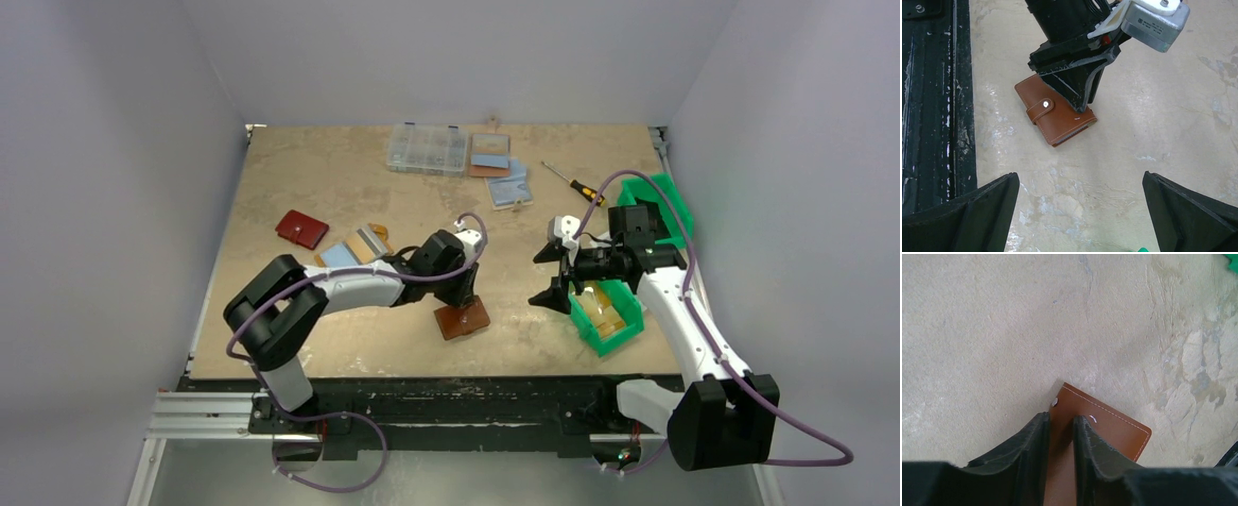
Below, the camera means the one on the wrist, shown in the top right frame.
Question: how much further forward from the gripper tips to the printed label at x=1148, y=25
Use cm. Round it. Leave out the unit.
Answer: 9

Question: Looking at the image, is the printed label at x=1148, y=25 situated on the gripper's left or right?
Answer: right

